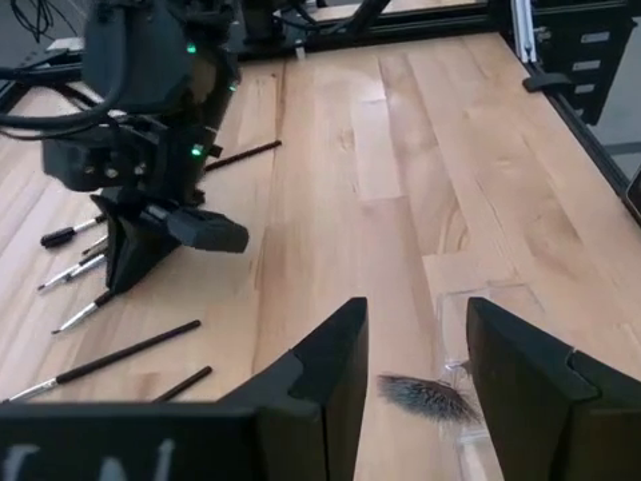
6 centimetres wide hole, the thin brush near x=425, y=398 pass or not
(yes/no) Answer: yes
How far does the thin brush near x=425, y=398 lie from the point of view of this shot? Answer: 29.2 centimetres
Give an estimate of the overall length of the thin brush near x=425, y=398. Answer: 6.1 centimetres
